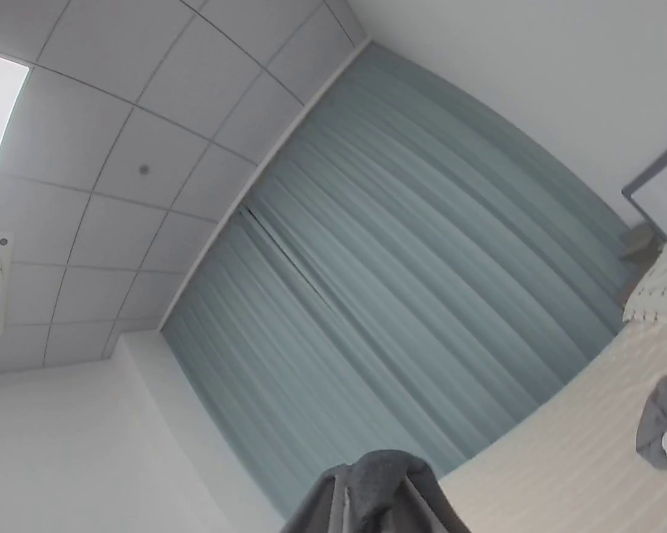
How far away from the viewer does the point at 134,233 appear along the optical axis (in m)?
2.163

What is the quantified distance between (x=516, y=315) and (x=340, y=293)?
1.159 metres

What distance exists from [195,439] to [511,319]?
2.654 meters

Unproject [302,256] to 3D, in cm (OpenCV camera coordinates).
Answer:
(-23.1, -7.3, 235.6)

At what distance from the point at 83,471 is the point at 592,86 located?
3886 millimetres

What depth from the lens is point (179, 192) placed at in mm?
2225

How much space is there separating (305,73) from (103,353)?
3136 millimetres

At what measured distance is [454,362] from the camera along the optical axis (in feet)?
5.834

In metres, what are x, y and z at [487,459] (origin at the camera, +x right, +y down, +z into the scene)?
(0.733, 0.909, 1.221)

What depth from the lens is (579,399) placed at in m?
0.987

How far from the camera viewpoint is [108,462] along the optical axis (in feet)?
6.536

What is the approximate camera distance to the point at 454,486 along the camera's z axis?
1230mm

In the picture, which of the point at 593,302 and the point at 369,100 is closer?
the point at 593,302

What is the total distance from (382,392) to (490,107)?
2.000 metres

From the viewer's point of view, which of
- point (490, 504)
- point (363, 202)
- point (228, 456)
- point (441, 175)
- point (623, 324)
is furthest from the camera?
point (228, 456)

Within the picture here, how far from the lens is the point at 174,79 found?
1.617m

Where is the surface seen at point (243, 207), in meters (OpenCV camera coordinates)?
(-0.781, -0.519, 2.684)

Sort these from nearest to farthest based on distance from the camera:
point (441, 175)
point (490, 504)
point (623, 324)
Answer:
1. point (490, 504)
2. point (623, 324)
3. point (441, 175)

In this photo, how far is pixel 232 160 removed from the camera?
235.6 centimetres

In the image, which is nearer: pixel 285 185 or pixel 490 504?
pixel 490 504

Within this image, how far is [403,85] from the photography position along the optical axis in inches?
83.24

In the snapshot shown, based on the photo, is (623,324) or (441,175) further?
(441,175)

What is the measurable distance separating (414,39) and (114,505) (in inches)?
156.21
